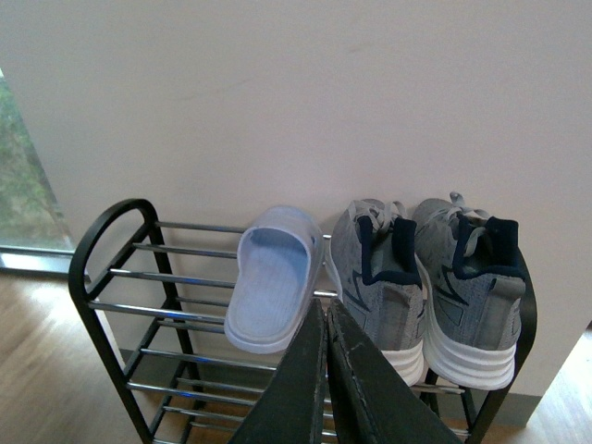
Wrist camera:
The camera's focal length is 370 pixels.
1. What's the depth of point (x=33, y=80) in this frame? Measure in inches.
20.6 inches
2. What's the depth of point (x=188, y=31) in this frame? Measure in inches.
18.1 inches
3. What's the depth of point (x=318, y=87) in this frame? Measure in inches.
18.8 inches
